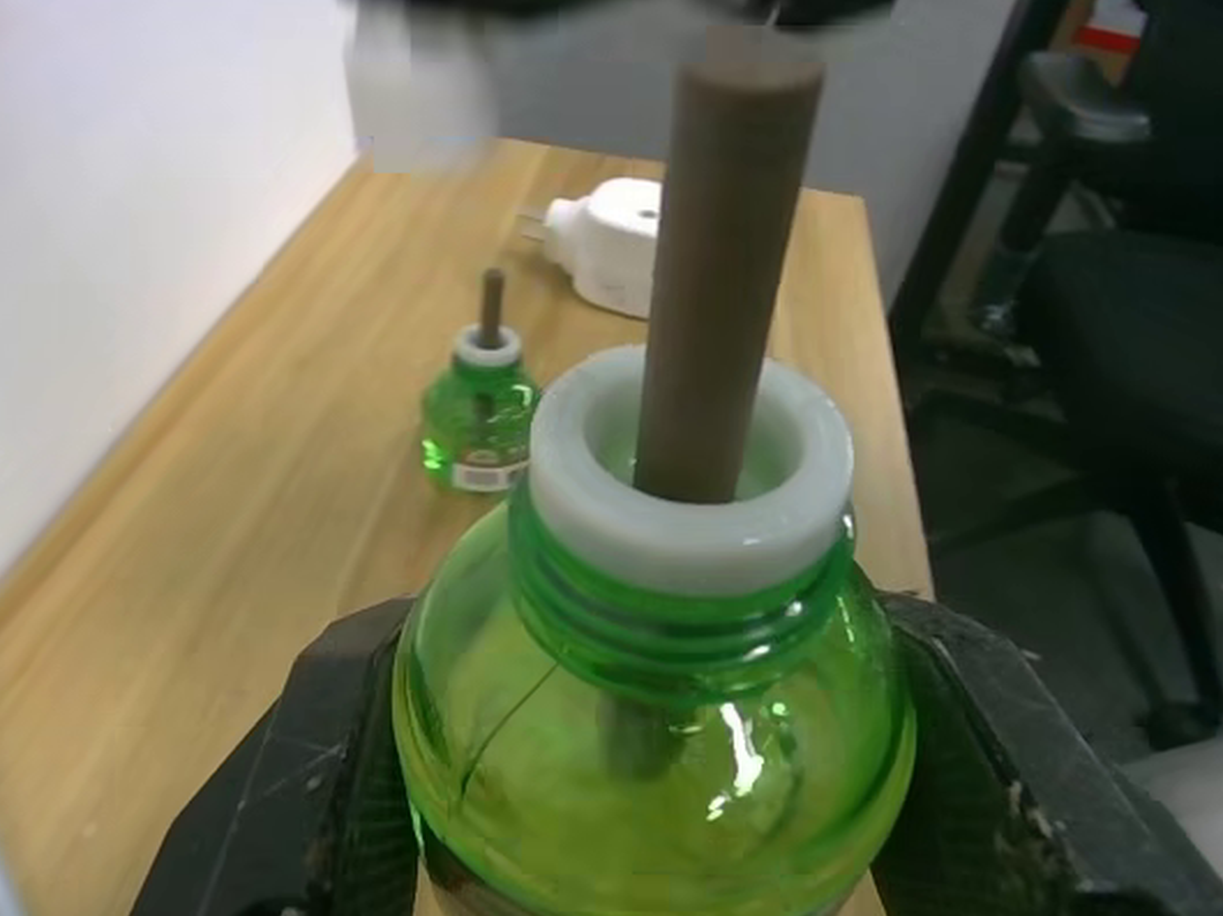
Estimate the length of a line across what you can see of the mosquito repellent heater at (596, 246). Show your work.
Real size ≈ 5.2 cm
Edge pixels: (591, 303), (603, 184)
Size in the image = sqrt((603 - 591)^2 + (303 - 184)^2) = 120 px
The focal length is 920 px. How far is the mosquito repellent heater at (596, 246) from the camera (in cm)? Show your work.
Distance = focal length * real size / size in the image = 920 * 5.2 / 120 = 39.9 cm
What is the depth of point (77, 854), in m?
0.225
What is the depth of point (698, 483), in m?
0.063
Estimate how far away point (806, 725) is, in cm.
6.7
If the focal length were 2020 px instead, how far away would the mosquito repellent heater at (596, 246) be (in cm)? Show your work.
Distance = focal length * real size / size in the image = 2020 * 5.2 / 120 = 87.5 cm
